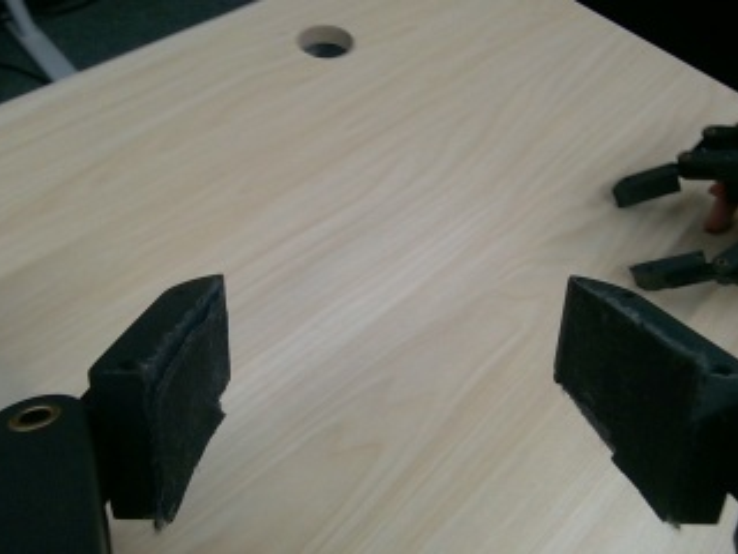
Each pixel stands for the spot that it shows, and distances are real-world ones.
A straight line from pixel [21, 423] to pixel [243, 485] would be 20.4 cm long.
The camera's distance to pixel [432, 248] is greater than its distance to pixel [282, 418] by 6.8 cm.
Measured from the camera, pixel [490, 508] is 25.5 cm away.
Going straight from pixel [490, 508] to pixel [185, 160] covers 29.3 cm.
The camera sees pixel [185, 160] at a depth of 35.0 cm.
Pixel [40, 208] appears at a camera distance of 31.7 cm.
